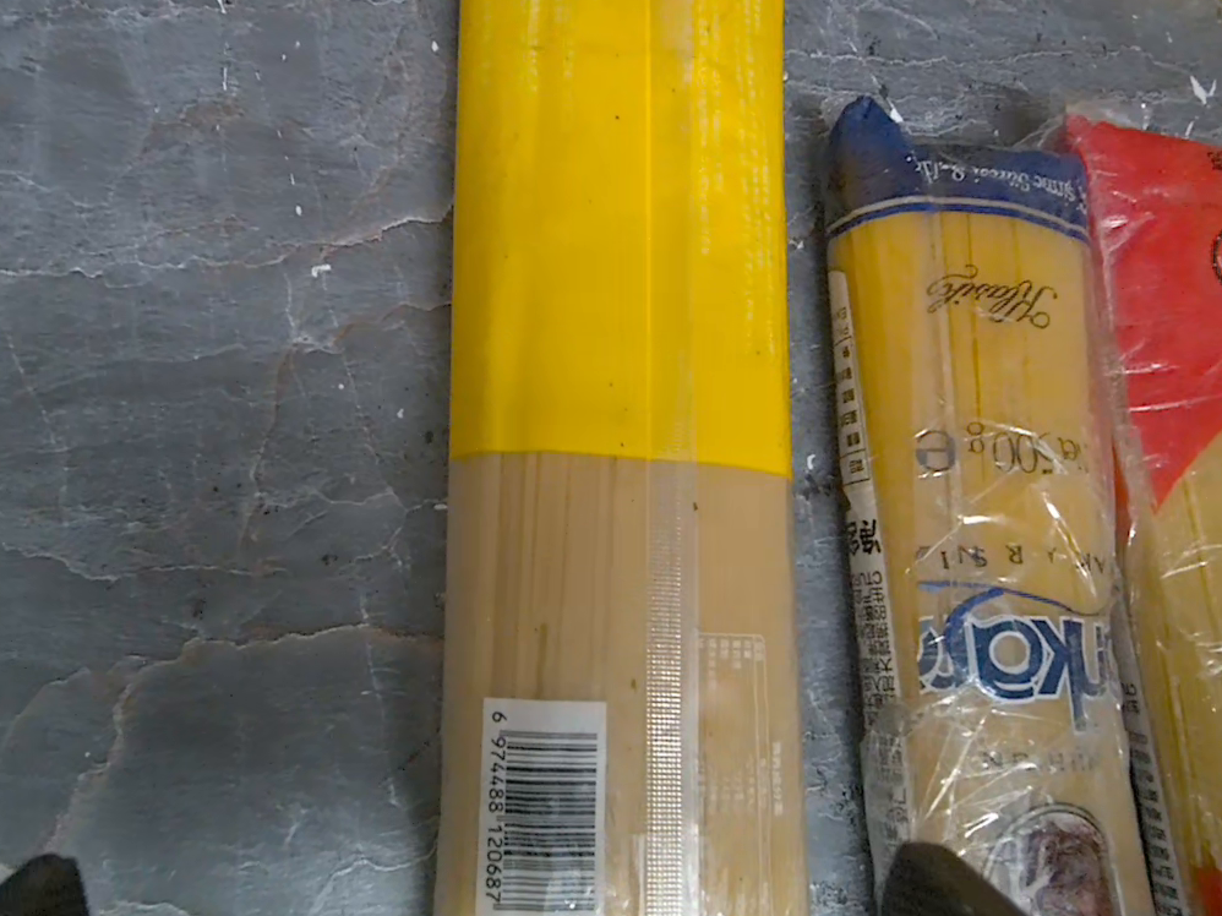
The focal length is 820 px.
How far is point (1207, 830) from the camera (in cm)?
19.2
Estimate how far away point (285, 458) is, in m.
0.184
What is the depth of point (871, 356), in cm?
20.5
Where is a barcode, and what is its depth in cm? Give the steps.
Pixel: (544, 741)
Endpoints: (482, 813), (602, 816)
Size in pixels = √((602 - 482)² + (816 - 813)²) = 120 px
Physical size ≈ 2.3 cm
Distance = focal length · physical size / size in pixels = 820 · 2.3 / 120 = 15.7 cm
